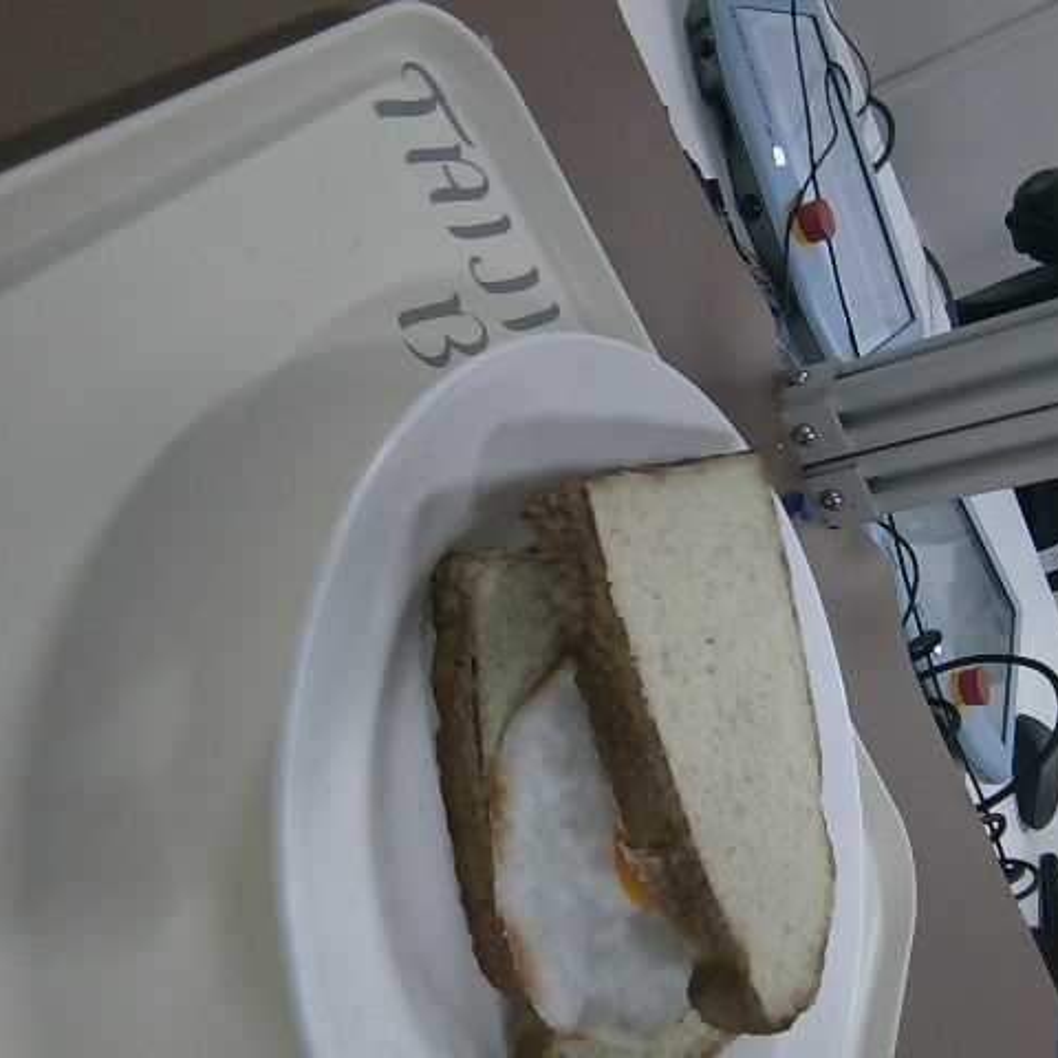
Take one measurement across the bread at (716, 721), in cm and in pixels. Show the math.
Real size ≈ 13.1 cm
Edges: (638, 469), (805, 1008)
Size in pixels = √((805 − 638)² + (1008 − 469)²) = 564 px
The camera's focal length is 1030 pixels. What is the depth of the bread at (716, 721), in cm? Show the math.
Depth = focal length × real size / size in pixels = 1030 × 13.1 / 564 = 23.9 cm
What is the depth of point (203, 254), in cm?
20.8
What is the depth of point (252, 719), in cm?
19.8
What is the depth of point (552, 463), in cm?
27.8
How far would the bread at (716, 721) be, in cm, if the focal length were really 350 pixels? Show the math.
Depth = focal length × real size / size in pixels = 350 × 13.1 / 564 = 8.1 cm
